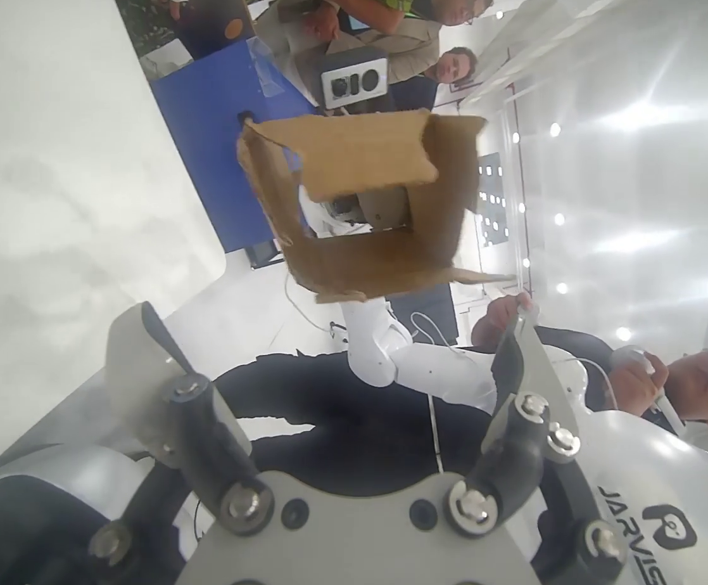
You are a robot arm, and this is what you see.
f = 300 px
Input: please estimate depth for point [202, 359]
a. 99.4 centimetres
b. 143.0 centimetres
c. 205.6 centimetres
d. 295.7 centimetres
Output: b
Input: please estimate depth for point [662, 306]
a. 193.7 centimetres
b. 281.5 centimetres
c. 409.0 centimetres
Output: c
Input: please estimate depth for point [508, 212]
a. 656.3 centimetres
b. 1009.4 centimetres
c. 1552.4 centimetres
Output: a
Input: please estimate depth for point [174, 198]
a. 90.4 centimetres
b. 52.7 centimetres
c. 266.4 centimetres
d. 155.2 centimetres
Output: b
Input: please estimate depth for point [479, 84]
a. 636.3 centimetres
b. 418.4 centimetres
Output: a
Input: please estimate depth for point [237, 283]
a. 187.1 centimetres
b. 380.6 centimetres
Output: a
